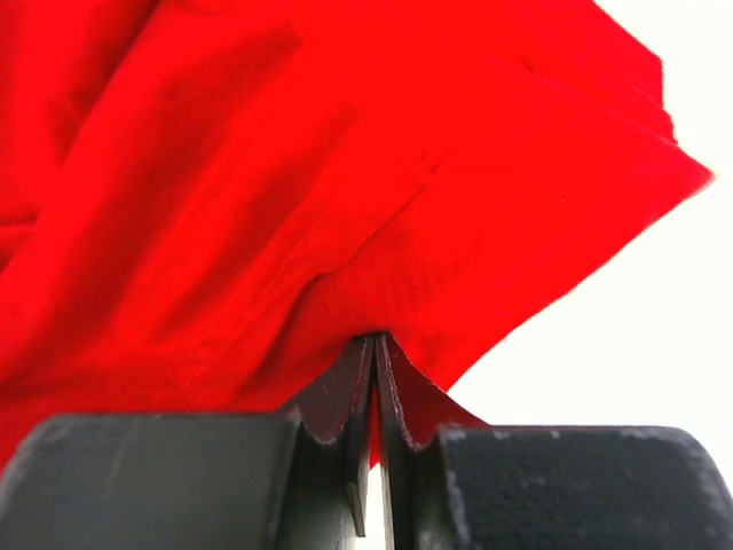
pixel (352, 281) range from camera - 0.136 metres
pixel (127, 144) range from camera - 0.117 metres
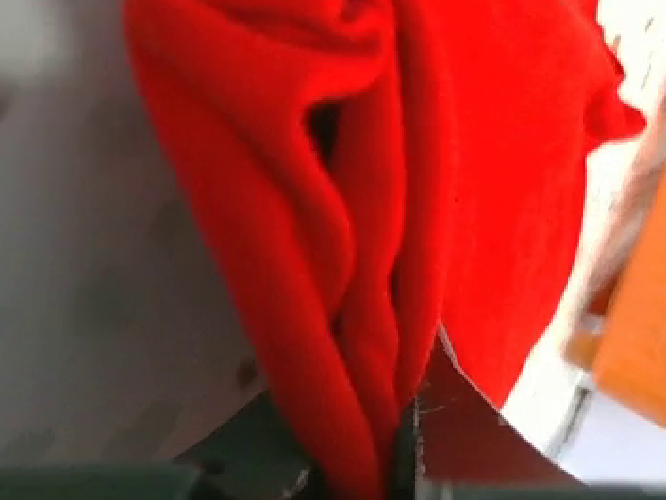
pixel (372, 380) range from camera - 0.090 metres
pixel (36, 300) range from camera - 0.106 metres
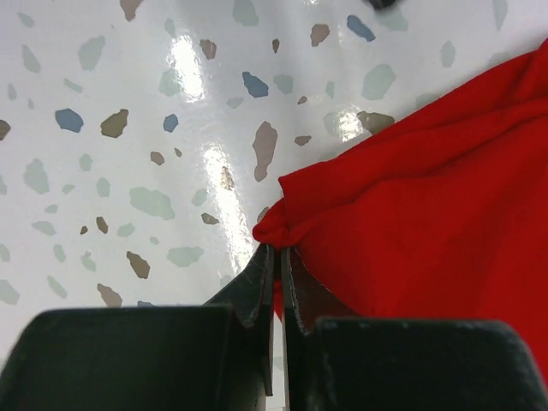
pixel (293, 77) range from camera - 0.170 metres
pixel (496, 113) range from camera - 0.151 metres
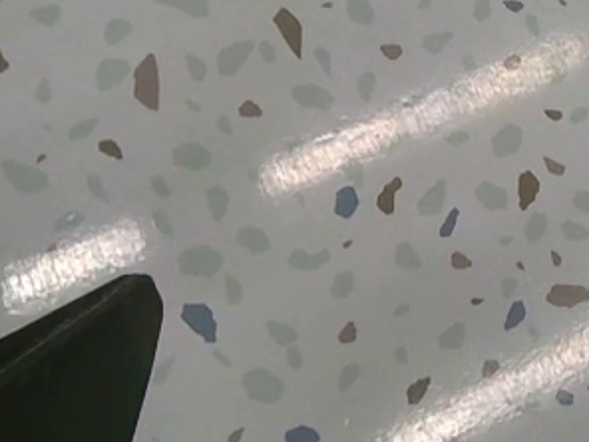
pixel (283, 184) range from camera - 0.387 metres
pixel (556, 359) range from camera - 0.388 metres
